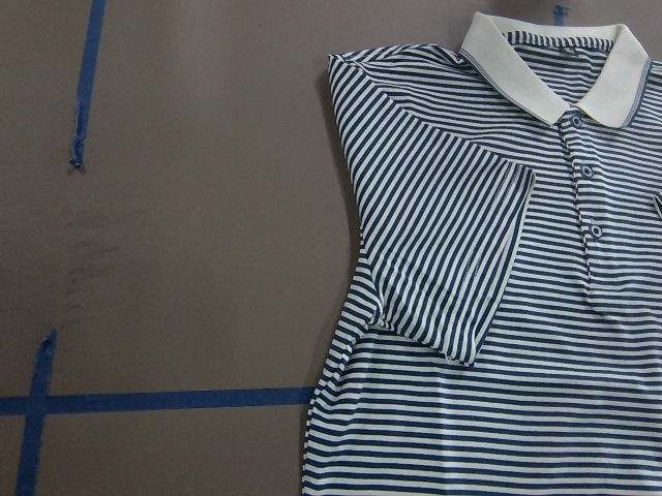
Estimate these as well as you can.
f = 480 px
Check if point (501,186) is closer to camera than point (405,280).
[A] No
[B] Yes
A

Check if point (609,144) is closer to camera than point (79,56).
[A] Yes
[B] No
B

What's the range from the camera to point (336,283)?
[A] 15.8 cm
[B] 7.8 cm
[C] 65.6 cm
[D] 32.2 cm
D

Compute the depth of point (337,132) in camera coordinates.
[A] 78.2 cm
[B] 36.4 cm
[C] 16.9 cm
[D] 168.1 cm
B

Give me the depth of point (462,280).
[A] 9.3 cm
[B] 32.8 cm
[C] 21.5 cm
[D] 14.1 cm
B

